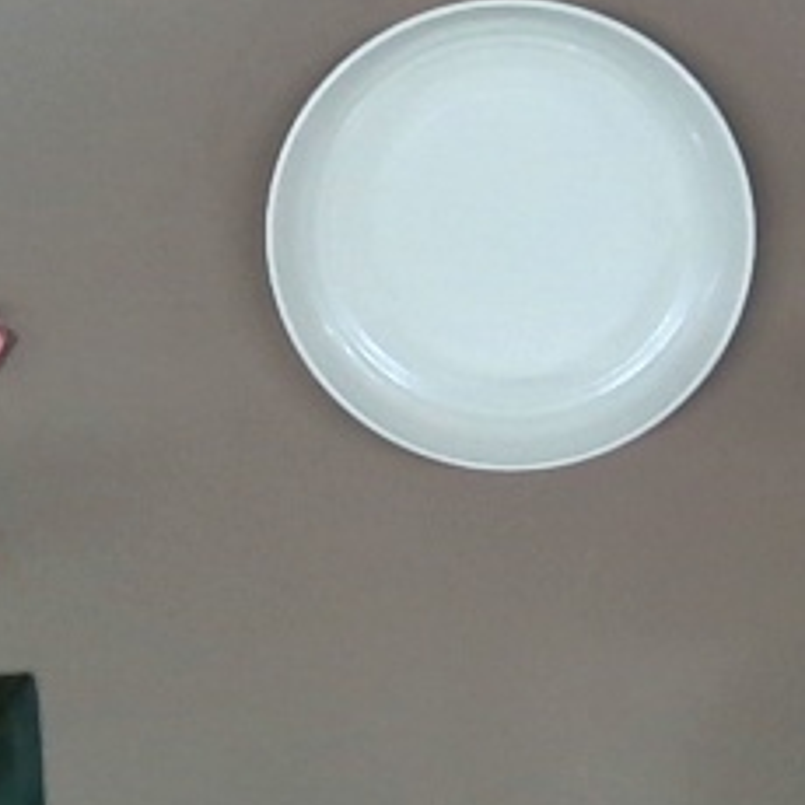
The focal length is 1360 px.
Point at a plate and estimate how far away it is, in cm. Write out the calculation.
Position in the image: (512, 225)
Opposite edges: (267, 232), (754, 232)
Size in the image = 754 - 267 = 487 px
Actual size ~ 19.9 cm
Distance = focal length * actual size / size in the image = 1360 * 19.9 / 487 = 55.6 cm
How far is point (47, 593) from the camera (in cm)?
61.7
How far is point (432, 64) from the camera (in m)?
0.55
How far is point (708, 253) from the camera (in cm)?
56.5
